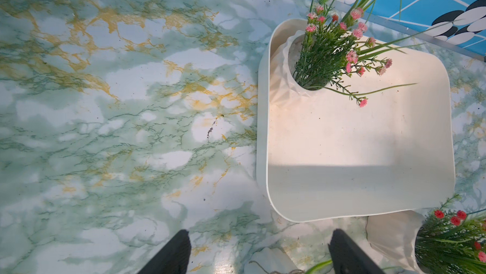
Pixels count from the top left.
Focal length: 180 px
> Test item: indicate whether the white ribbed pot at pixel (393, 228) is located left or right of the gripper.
Right.
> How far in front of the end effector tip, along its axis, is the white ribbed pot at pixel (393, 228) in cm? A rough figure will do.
15cm.
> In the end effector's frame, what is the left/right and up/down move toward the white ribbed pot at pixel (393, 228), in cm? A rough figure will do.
Right: 23cm / down: 19cm.
